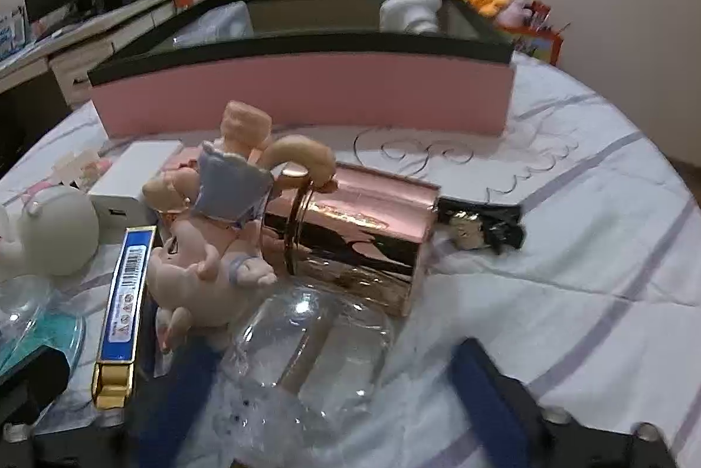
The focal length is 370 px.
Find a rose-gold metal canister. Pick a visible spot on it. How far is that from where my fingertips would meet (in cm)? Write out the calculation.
Where the fingertips would meet: at (333, 349), depth ≈ 12.9 cm
Rose-gold metal canister: at (359, 234), depth ≈ 10.2 cm
Ahead = object depth - fingertip depth = 10.2 - 12.9 = -2.7 cm
Right of the fingertips ≈ 0.7 cm
Down from the fingertips ≈ -4.0 cm
Straight-line distance = sqrt(ahead^2 + right^2 + down^2) = sqrt((-2.7)^2 + 0.7^2 + (-4.0)^2) = 4.9 cm
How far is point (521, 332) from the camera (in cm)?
11.0
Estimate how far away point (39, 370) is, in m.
0.09
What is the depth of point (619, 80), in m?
1.07
